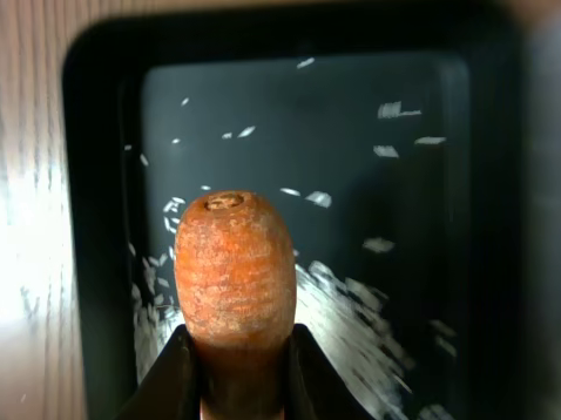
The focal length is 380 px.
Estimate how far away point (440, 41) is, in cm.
17.4
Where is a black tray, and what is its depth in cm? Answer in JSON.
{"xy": [426, 54], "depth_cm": 18.0}
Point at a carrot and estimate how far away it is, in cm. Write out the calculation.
Pixel: (234, 244)
Edge pixels: (180, 307), (294, 305)
Apparent size = sqrt((294 - 180)^2 + (307 - 305)^2) = 114 px
Real size ≈ 2.4 cm
Depth = focal length * real size / apparent size = 380 * 2.4 / 114 = 8.0 cm
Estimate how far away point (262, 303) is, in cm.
7.6
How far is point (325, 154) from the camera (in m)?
0.189
